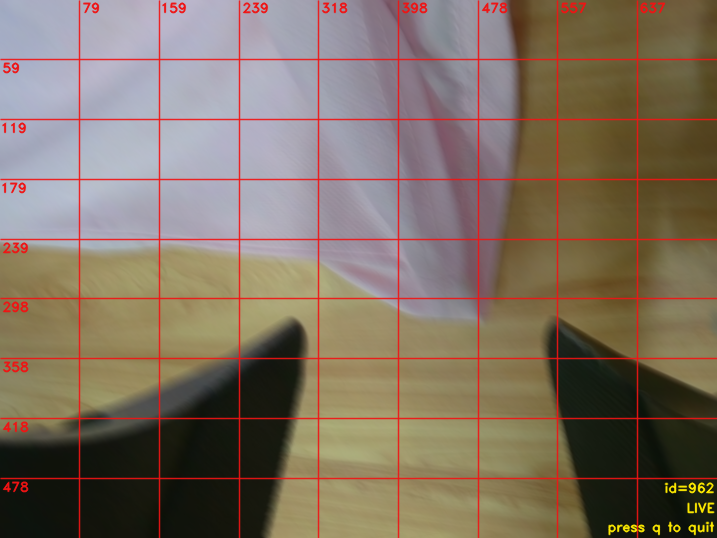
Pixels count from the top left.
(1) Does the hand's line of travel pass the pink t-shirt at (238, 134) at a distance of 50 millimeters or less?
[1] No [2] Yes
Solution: 1
